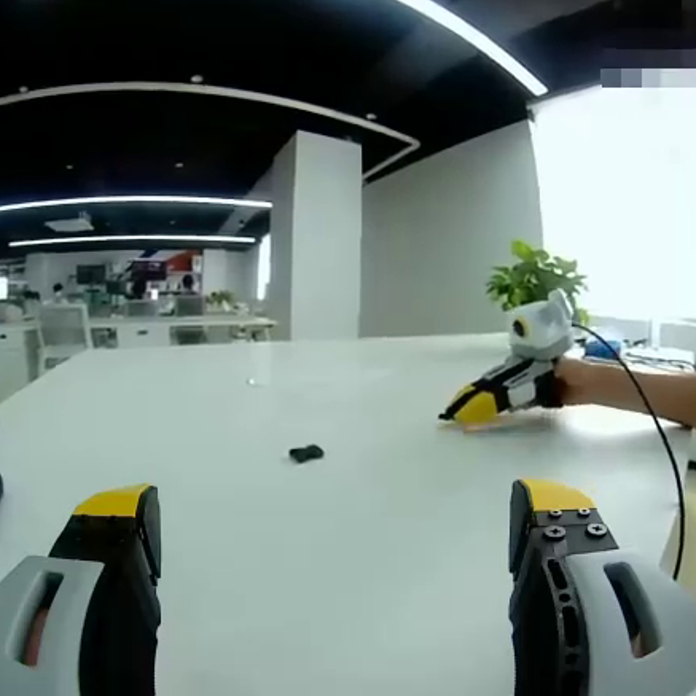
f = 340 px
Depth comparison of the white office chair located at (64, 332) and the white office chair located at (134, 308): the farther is the white office chair located at (134, 308).
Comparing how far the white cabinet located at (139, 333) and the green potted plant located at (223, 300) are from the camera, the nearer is the white cabinet.
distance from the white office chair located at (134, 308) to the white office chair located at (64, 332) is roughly 90.2 inches
